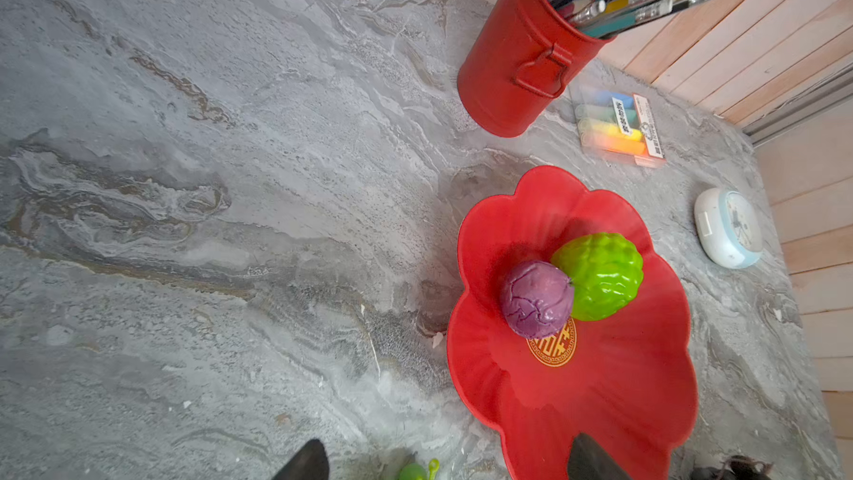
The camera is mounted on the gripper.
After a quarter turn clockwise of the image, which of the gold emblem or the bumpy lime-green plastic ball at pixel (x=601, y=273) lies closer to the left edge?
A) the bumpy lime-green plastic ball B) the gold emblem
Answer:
B)
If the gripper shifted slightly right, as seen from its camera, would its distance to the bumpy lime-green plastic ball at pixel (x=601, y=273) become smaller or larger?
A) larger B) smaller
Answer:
B)
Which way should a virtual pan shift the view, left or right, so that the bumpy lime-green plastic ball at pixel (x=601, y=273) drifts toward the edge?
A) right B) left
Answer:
B)
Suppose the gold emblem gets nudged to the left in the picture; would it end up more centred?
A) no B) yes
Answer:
B)
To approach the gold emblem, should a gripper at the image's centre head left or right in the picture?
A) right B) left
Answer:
A)
